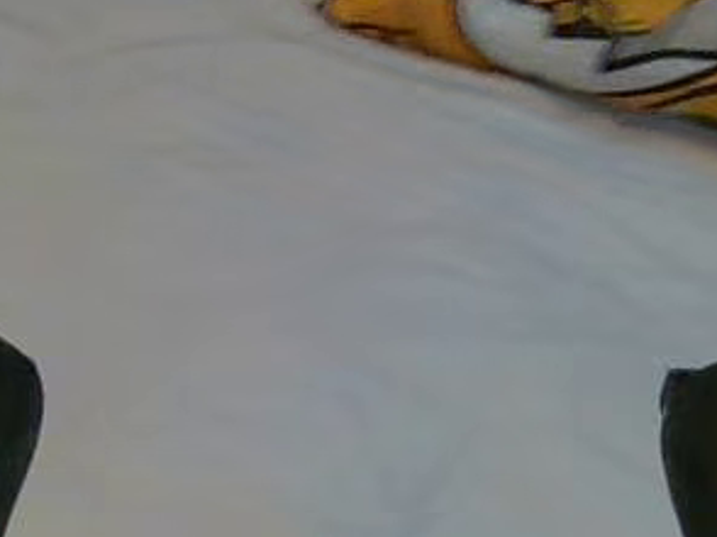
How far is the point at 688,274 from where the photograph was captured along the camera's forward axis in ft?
1.510

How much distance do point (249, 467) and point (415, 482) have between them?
57mm

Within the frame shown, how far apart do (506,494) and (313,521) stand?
0.068 meters

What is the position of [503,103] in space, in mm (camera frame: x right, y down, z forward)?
(82, -94, 592)

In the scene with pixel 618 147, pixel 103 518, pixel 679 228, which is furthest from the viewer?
pixel 618 147

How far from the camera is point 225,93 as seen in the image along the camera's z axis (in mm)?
584

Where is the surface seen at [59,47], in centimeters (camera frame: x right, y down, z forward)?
(-19.0, -13.9, 62.4)

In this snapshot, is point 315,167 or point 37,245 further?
point 315,167

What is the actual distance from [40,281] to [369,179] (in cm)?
17.7

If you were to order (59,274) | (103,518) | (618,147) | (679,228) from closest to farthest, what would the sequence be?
(103,518) < (59,274) < (679,228) < (618,147)

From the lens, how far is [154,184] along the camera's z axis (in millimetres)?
495

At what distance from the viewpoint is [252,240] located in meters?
0.459

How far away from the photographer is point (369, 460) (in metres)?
0.350

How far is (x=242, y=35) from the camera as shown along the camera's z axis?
0.657 meters

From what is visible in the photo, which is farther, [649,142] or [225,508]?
[649,142]

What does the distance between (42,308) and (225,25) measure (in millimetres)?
320

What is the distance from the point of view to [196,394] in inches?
14.57

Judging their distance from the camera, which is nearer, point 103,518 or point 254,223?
point 103,518

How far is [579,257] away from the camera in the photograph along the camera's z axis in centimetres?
46.6

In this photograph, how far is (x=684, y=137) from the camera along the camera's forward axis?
0.566m

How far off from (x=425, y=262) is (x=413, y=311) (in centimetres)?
3.9

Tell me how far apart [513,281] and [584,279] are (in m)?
0.032

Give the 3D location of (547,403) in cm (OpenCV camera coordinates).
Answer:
(7.1, 5.2, 38.3)
